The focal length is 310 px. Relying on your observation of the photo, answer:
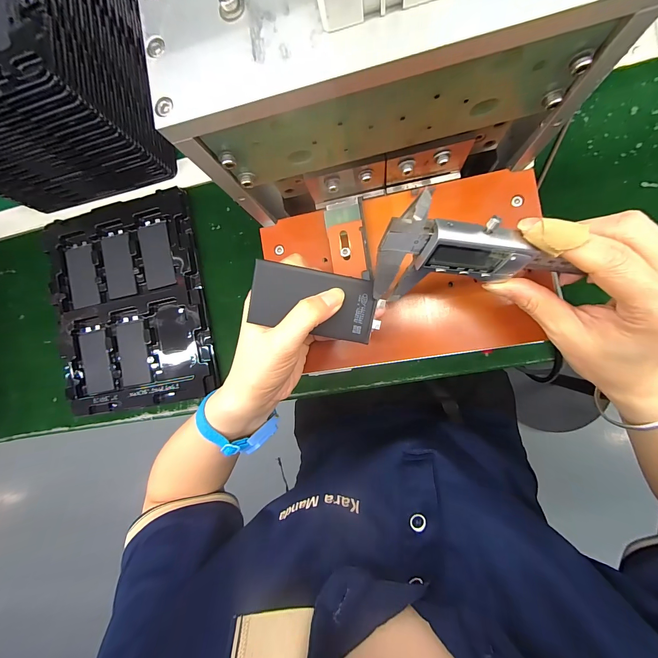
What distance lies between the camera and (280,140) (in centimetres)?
17.9

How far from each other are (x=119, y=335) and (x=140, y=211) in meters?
0.168

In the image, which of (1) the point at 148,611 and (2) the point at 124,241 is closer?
(1) the point at 148,611

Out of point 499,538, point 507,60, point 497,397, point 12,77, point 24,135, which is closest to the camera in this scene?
point 507,60

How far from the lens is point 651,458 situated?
25.9cm

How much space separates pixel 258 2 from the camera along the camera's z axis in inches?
5.59

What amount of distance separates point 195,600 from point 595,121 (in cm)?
56.9

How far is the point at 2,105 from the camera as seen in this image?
0.899 ft

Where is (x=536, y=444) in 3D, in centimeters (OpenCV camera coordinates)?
(61.9, 34.5, 92.8)

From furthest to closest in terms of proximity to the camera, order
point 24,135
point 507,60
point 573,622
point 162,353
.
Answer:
point 162,353, point 24,135, point 573,622, point 507,60

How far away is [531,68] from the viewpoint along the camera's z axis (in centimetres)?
15.5

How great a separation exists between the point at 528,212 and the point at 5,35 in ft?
1.483

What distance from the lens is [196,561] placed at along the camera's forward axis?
0.243m

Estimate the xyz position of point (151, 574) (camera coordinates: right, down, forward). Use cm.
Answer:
(-14.2, 19.6, 24.9)

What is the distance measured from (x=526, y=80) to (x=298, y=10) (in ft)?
0.394

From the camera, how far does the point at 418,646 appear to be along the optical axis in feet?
0.583

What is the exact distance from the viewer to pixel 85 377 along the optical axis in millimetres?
431

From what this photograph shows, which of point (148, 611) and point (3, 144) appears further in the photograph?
point (3, 144)

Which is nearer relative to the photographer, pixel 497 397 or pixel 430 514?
pixel 430 514

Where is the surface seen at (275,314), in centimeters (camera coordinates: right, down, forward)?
(-3.7, -1.0, 21.3)

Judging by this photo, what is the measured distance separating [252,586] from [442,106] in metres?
0.313

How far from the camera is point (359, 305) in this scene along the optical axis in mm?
216

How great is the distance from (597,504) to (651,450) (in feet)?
2.550
